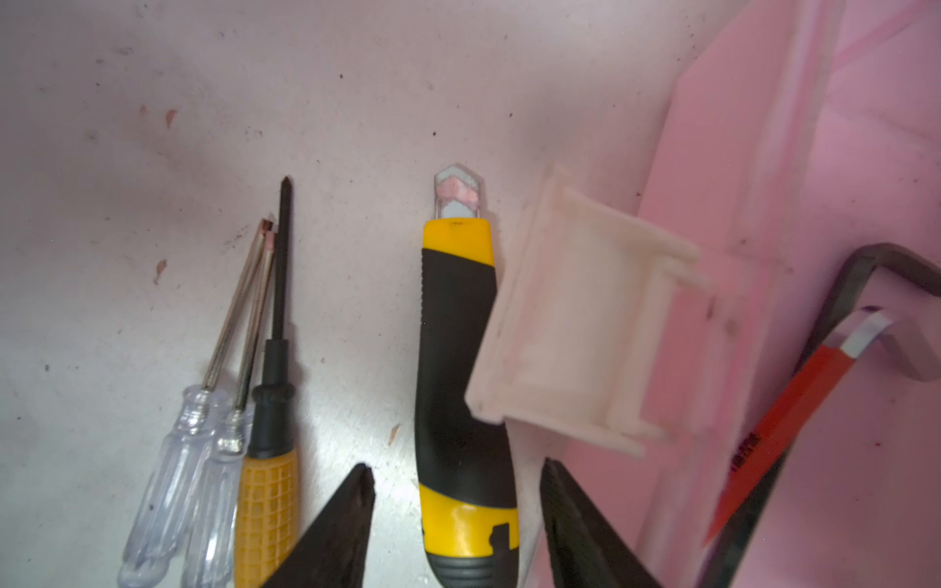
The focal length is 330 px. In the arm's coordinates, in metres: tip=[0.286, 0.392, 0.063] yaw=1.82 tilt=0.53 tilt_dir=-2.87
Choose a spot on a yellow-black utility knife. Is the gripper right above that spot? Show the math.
Yellow-black utility knife: at (458, 356)
Spot straight below the gripper: (448, 437)
Gap right in the image: about 0.004 m
Gap up in the image: about 0.029 m
Image right, in the arm's axes = (cos(yaw), sin(yaw)) = (cos(1.82), sin(1.82)) = (-0.247, 0.969)
Image up, in the arm's axes = (-sin(yaw), cos(yaw)) = (-0.969, -0.247)
Move = gap right * image right + gap up * image up = 0.004 * (-0.247, 0.969) + 0.029 * (-0.969, -0.247) = (-0.029, -0.003) m
New position = tip + move = (0.286, 0.392) + (-0.029, -0.003) = (0.257, 0.389) m
Distance to move = sqrt((-0.029)^2 + (-0.003)^2) = 0.029 m
Lined up (within 0.02 m)? 0.029 >= 0.02, so no
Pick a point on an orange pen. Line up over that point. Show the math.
Orange pen: at (780, 432)
Spot straight below the gripper: (448, 437)
Gap right in the image: about 0.132 m
Gap up in the image: about 0.000 m
Image right, in the arm's axes = (cos(yaw), sin(yaw)) = (cos(1.82), sin(1.82)) = (-0.247, 0.969)
Image up, in the arm's axes = (-sin(yaw), cos(yaw)) = (-0.969, -0.247)
Move = gap right * image right + gap up * image up = 0.132 * (-0.247, 0.969) + 0.000 * (-0.969, -0.247) = (-0.033, 0.128) m
New position = tip + move = (0.286, 0.392) + (-0.033, 0.128) = (0.253, 0.520) m
Distance to move = sqrt((-0.033)^2 + 0.128^2) = 0.132 m
Lined up before moving (within 0.02 m)? 0.132 >= 0.02, so no
